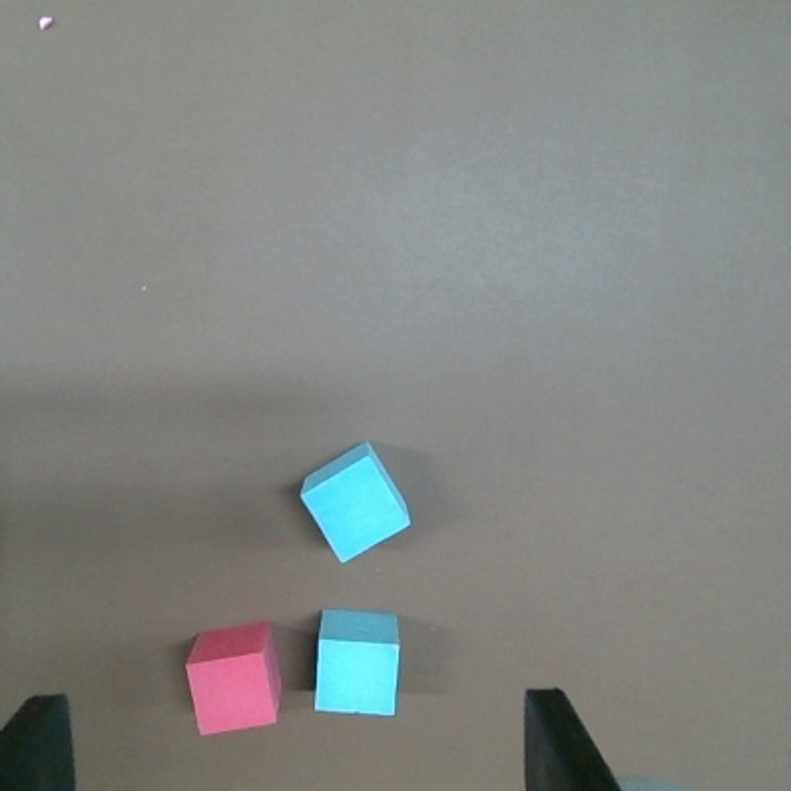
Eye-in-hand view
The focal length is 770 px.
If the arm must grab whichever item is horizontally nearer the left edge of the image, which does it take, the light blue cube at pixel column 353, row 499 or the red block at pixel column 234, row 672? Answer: The red block
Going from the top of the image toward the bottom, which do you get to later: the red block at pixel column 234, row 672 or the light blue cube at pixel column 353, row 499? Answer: The red block
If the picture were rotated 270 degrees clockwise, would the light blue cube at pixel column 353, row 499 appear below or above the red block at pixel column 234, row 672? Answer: Above
